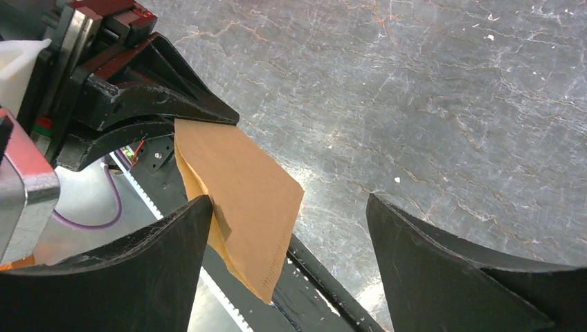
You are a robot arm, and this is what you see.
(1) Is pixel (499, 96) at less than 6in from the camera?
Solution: No.
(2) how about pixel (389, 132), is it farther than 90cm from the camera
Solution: No.
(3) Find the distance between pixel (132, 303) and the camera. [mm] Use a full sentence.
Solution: In camera coordinates, pixel (132, 303) has a depth of 75mm.
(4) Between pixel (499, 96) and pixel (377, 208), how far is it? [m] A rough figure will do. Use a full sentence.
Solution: Pixel (499, 96) lies at a distance from pixel (377, 208) of about 0.32m.
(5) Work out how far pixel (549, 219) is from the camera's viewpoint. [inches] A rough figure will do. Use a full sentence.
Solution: Pixel (549, 219) lies at roughly 13in from the camera.
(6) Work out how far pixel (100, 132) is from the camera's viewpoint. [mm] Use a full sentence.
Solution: The z-distance from the camera to pixel (100, 132) is 141mm.
